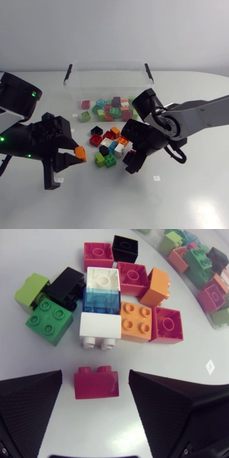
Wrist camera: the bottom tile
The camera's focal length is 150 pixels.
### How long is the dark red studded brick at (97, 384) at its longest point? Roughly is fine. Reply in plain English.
Somewhere around 3 cm.

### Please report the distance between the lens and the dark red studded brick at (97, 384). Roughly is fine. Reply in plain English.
It's roughly 10 cm from the lens.

